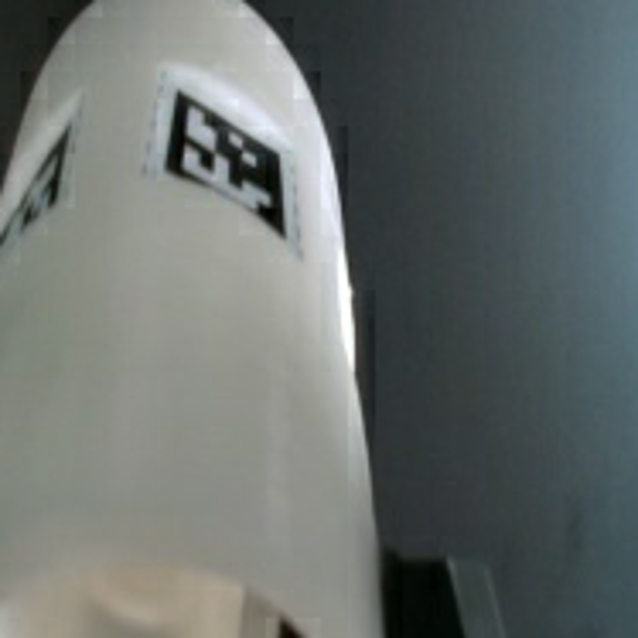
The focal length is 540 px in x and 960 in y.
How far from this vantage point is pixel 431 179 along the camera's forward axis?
154 millimetres

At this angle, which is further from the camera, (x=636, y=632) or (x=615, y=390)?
(x=636, y=632)

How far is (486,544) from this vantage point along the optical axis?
0.19 m

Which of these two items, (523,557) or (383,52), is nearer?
(383,52)

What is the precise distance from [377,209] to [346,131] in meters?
0.02

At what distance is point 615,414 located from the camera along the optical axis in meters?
0.18

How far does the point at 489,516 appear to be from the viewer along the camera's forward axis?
0.606ft

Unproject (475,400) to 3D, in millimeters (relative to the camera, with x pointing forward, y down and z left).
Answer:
(173, 15, -51)

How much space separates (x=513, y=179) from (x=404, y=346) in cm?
4.2

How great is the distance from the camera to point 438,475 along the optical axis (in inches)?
7.09

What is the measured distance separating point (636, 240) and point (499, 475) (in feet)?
0.19

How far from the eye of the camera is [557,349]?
170 millimetres

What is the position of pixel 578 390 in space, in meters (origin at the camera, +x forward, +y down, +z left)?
(0.174, 0.013, -0.084)

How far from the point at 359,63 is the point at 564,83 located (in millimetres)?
57

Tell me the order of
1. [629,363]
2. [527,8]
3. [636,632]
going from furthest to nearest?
[636,632] > [629,363] > [527,8]

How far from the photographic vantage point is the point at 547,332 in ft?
0.55

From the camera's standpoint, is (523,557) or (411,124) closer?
(411,124)

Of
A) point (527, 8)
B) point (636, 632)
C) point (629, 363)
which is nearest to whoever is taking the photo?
point (527, 8)

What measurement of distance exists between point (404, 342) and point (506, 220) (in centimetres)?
3.7

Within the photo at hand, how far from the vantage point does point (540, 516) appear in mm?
186

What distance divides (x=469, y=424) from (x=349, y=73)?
76 millimetres

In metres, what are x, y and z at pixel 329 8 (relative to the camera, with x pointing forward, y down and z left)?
(0.142, -0.046, -0.003)

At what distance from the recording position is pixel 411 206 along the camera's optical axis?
15.6cm
